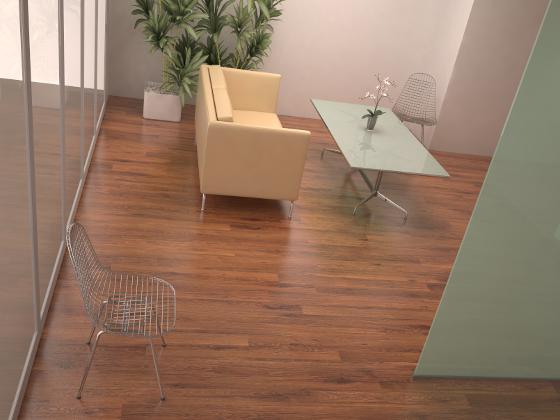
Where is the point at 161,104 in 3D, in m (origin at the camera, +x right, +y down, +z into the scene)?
(-1.35, -1.19, 7.07)

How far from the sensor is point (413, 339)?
4.17m

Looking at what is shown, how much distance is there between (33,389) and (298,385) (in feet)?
4.83

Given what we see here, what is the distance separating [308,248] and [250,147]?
967 millimetres

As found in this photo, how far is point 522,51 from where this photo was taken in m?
7.39

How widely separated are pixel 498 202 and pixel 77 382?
8.13ft

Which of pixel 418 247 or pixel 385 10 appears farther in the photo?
pixel 385 10

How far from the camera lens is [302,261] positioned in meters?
4.85

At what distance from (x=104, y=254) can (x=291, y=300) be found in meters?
1.40

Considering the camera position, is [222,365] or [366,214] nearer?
[222,365]

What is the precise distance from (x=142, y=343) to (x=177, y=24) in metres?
4.53

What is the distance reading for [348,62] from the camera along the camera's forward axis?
7888mm

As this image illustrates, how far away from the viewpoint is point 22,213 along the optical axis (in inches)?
114

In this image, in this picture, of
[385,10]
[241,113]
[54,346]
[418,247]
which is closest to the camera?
[54,346]

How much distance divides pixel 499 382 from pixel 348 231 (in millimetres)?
1982

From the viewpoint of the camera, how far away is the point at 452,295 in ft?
11.6

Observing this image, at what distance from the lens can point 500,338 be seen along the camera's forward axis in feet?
12.3

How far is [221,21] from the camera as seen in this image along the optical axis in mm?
6816

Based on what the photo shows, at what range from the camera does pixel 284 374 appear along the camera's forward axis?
3.64 metres

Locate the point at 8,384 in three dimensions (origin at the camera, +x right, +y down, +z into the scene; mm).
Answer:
(-1256, 805, 2790)

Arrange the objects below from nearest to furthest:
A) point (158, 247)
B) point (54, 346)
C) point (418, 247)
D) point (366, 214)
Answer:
1. point (54, 346)
2. point (158, 247)
3. point (418, 247)
4. point (366, 214)

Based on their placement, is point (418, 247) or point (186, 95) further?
point (186, 95)

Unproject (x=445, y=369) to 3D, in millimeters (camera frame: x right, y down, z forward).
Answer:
(1044, 1006, 3812)
